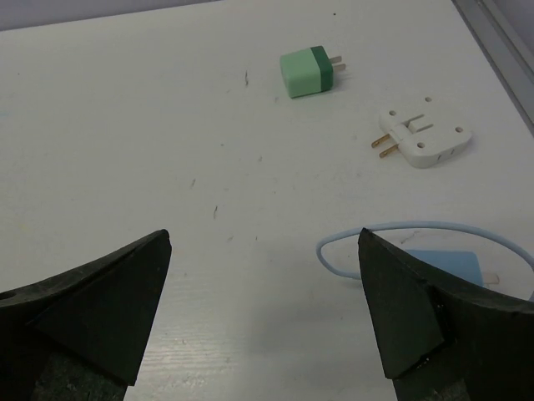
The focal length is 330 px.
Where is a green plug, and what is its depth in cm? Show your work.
Location: (308, 73)
Endpoints: (283, 77), (333, 65)
Apparent span = √((333 − 283)² + (77 − 65)²) = 51 px
Physical span ≈ 4.8 cm
Depth = focal length × physical span / apparent span = 330 × 4.8 / 51 = 31.1 cm
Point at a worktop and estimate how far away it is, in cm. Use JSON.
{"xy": [125, 125], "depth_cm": 33.2}
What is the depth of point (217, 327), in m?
0.219
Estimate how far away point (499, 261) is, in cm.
22.0
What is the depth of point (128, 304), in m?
0.109
